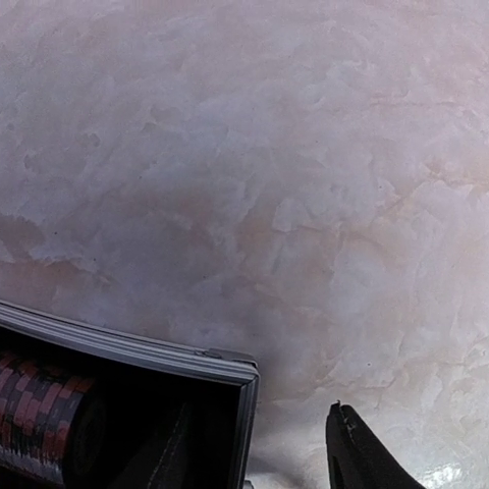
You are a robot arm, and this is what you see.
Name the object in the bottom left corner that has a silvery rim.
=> An open case
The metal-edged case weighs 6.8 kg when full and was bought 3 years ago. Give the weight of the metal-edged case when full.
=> 6.8 kg
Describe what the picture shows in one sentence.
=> An open, metal-edged case with a dark interior holds a row of red and black chips at the lower left of a pale, pinkish marbled surface, with dark gripper fingertips at the bottom.
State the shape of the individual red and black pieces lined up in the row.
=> Round, flat discs
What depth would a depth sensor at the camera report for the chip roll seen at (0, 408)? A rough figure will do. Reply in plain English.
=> The depth of the chip roll seen at (0, 408) is 7 centimetres.
